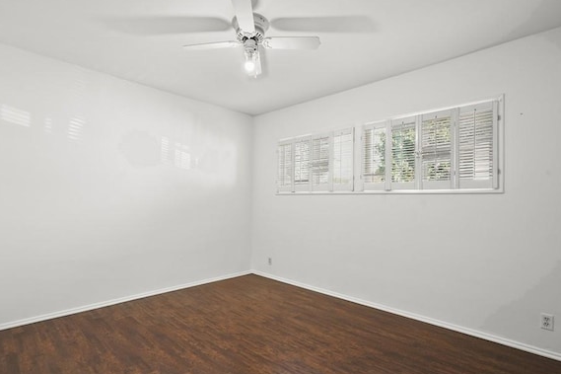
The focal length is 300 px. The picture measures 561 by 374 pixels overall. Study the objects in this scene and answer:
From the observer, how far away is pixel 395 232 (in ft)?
11.7

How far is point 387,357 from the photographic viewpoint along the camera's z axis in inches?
97.7

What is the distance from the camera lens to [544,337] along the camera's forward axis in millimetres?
2600

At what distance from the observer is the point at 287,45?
2586mm

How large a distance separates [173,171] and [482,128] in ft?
12.2

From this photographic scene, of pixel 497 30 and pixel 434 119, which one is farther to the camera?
pixel 434 119

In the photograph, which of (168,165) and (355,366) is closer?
(355,366)

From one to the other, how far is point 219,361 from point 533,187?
10.0ft

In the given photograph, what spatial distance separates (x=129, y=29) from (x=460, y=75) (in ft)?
10.5

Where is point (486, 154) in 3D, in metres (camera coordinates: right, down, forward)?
(1.98, -0.31, 2.99)

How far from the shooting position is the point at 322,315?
3.38 metres

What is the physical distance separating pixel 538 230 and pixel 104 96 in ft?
15.3

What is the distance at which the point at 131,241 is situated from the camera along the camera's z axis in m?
3.80

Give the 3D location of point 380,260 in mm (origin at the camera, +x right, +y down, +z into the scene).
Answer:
(1199, 885, 3675)

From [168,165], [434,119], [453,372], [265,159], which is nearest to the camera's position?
[453,372]

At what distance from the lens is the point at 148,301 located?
3.71m

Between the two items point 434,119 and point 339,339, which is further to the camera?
point 434,119

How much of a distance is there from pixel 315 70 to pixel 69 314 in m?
3.86

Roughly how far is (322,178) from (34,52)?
361cm

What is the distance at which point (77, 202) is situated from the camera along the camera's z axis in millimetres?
3344

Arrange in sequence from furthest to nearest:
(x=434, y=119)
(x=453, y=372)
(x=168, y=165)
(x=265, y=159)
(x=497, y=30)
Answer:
(x=265, y=159)
(x=168, y=165)
(x=434, y=119)
(x=497, y=30)
(x=453, y=372)

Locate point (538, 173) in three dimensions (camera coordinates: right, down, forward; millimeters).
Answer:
(2240, -116, 2705)

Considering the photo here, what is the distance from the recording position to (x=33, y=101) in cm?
306
